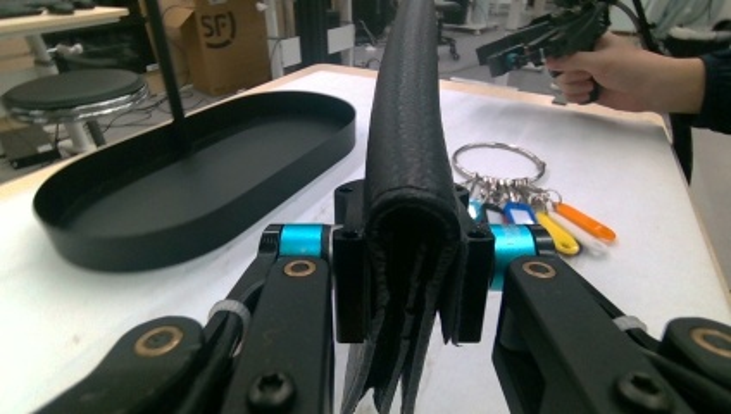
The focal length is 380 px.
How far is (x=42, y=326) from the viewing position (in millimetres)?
204

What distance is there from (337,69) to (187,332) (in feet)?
2.287

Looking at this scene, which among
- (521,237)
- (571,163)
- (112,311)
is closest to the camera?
(521,237)

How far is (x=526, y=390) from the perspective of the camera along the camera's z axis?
0.071m

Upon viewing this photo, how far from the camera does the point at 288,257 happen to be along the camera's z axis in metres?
0.079

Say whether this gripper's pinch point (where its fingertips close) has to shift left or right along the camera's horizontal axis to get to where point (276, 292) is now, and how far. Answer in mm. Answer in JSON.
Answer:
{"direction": "left", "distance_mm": 26}

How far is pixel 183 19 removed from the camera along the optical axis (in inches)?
88.28

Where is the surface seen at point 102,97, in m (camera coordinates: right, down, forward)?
(-0.646, -0.269, 0.911)

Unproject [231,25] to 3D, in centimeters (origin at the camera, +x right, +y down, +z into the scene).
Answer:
(-83.0, -113.0, 230.8)

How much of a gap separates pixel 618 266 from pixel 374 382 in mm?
221

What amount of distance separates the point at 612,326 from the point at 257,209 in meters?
0.250

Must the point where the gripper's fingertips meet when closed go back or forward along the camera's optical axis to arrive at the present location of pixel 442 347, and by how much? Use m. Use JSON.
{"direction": "forward", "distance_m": 0.081}

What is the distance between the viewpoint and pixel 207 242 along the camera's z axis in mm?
250

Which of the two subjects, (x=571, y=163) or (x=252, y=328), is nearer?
(x=252, y=328)

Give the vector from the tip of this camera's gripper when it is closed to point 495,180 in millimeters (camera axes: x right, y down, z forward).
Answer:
(103, -31, 211)

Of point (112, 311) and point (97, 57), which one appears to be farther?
point (97, 57)

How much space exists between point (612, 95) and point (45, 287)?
0.572m

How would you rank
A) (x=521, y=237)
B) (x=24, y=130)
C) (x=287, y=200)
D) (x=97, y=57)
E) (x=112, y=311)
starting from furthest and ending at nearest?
1. (x=97, y=57)
2. (x=24, y=130)
3. (x=287, y=200)
4. (x=112, y=311)
5. (x=521, y=237)

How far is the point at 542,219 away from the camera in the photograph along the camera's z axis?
0.901 ft

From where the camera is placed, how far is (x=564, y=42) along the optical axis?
1.372 ft

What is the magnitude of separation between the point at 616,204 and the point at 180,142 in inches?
15.64

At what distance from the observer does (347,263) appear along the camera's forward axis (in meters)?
0.082

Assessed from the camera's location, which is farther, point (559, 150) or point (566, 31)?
point (566, 31)

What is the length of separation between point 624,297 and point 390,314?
202 millimetres

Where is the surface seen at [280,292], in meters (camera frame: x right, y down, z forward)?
(-0.016, 0.015, 0.068)

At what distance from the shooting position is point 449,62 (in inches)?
129.70

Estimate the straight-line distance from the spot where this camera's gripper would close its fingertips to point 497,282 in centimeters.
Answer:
3.6
